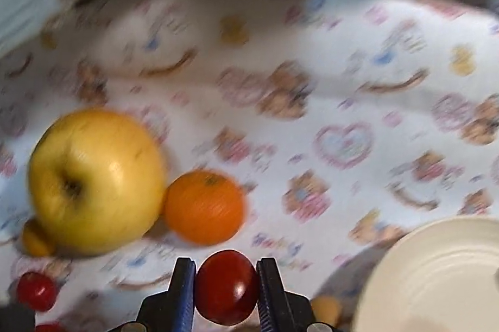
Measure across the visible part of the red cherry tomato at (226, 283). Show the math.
Real size ~ 2.8 cm
Edge pixels: (226, 249), (226, 326)
Apparent size = 326 - 249 = 77 px
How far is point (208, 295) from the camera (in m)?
0.110
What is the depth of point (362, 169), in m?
0.202
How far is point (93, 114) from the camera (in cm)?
17.6
